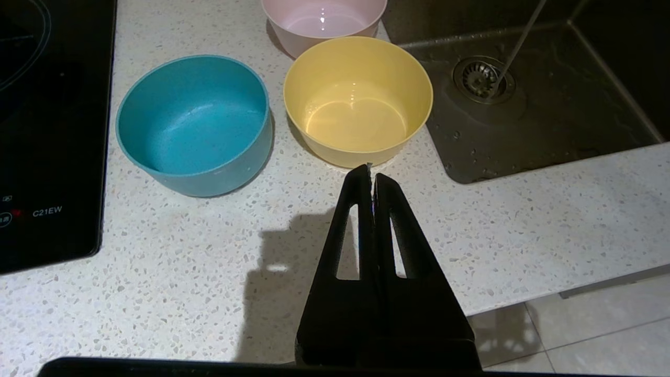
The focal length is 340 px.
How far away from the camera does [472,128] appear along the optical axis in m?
0.33

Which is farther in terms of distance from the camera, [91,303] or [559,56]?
[559,56]

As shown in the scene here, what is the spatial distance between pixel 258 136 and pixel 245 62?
143 mm

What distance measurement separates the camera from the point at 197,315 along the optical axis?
25.1 centimetres

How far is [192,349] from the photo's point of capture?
24.1cm

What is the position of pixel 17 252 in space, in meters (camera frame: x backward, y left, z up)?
(-0.261, 0.244, -0.043)

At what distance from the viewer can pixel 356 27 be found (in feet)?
1.23

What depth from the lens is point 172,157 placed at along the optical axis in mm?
299

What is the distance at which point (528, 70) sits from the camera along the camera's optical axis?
1.184 ft

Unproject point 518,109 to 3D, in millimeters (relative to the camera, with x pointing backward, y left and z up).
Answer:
(-338, -183, 86)

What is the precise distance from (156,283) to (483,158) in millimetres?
295

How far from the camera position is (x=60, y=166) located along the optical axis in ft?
0.96

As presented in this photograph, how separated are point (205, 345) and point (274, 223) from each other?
0.10 metres

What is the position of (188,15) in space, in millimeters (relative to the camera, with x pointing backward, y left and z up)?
(-379, 164, 201)

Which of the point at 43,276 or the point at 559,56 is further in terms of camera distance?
the point at 559,56

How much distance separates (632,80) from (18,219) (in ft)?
1.90

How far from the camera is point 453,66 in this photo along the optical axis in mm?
360

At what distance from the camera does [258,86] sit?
28.2 centimetres

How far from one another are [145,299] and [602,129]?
1.426 ft

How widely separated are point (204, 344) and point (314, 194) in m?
0.14
